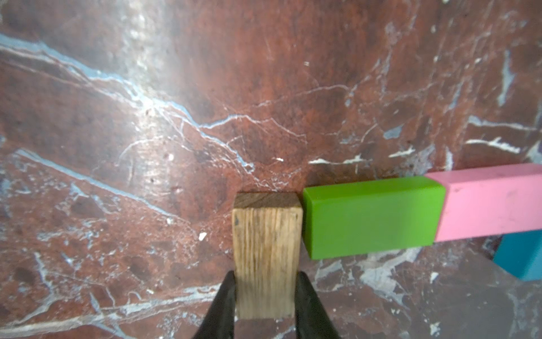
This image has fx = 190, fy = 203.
Input: Tell me how far into the scene the green block at (372, 217) sits, measured from the camera. Measure in cm.
Output: 8.4cm
Input: How long is the tan block at (266, 243) in reality? Measure in cm.
Output: 5.8cm
Input: What is the distance between the camera and the tan block at (266, 243)? Measure in cm.
Output: 8.2cm
Input: Ignore everything else; how wide is the tan block at (266, 243)? Measure in cm.
Output: 2.9cm
